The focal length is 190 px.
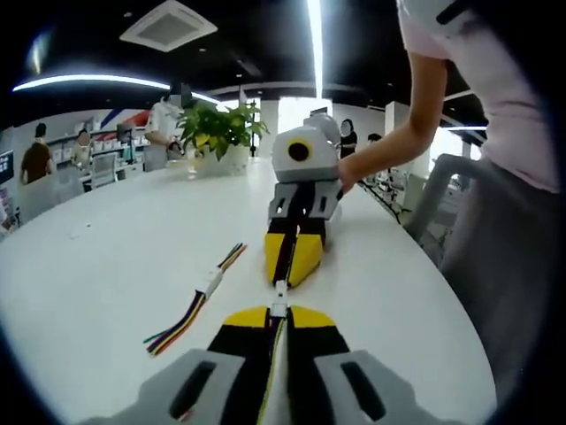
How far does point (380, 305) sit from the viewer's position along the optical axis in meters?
0.133

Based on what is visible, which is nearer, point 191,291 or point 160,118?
point 191,291

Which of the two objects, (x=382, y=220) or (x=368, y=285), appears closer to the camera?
(x=368, y=285)

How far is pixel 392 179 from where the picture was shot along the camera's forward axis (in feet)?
10.358

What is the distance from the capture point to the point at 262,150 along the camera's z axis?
5419mm

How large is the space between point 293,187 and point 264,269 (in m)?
0.104

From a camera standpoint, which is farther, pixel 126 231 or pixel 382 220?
pixel 382 220

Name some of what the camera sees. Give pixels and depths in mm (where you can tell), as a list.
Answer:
- spare multicoloured cable [199, 297]
- small white connector [279, 300]: 131 mm
- potted plant [221, 133]: 615 mm
- white worktop [106, 266]

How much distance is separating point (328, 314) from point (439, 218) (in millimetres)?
253

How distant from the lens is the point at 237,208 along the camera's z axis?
1.154 ft

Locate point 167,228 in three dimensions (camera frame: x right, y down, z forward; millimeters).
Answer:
(-179, 14, 251)

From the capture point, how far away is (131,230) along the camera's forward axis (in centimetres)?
23.3

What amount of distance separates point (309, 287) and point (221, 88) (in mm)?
6329

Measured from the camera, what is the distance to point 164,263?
0.568 feet

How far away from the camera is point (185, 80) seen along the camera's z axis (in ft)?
11.699

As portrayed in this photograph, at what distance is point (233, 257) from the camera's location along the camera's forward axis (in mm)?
192

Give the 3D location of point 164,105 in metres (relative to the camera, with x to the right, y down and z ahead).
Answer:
(-1.009, -0.973, 1.138)

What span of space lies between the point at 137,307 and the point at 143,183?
0.708 m
